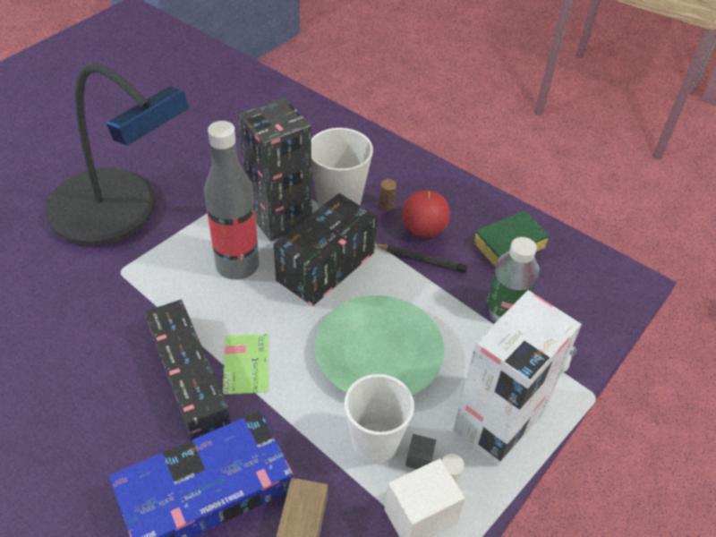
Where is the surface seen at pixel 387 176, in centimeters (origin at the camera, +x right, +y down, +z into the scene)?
(4.5, -14.0, 119.0)

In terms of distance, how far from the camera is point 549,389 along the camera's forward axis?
863 millimetres

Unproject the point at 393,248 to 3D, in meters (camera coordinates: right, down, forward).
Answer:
(0.049, -0.028, 1.078)

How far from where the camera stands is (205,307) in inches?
39.79

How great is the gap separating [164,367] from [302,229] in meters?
0.24

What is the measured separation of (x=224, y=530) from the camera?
817 millimetres

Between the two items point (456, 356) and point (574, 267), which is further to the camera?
point (574, 267)

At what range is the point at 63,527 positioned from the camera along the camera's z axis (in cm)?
81.3

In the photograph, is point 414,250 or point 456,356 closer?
point 456,356

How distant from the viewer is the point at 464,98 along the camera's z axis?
2.48m

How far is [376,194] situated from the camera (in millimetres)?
1163

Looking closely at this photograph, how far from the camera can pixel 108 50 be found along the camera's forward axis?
54.44 inches

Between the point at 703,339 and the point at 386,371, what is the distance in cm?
122.9

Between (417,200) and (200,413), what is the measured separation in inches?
16.49

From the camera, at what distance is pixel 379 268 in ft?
3.50

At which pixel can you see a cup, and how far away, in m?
(340, 156), 1.129 m

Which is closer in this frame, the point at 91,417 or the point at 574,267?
the point at 91,417

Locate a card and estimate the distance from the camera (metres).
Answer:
(246, 364), 0.953 metres

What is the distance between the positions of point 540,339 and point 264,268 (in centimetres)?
42.4
